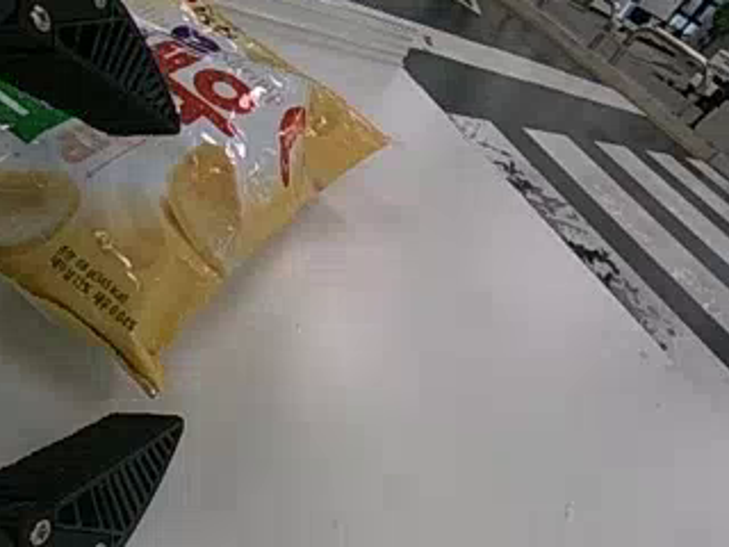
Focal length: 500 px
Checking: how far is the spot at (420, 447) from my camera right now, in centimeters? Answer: I'd estimate 23.4 cm.
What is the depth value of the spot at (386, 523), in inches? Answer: 7.9 in or so.
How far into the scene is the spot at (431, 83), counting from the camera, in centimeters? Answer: The camera is 305.3 cm from the spot at (431, 83).
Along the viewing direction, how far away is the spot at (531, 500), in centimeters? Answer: Maybe 24.0 cm.
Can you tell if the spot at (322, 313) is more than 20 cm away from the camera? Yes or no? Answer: Yes.
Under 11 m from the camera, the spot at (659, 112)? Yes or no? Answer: Yes.
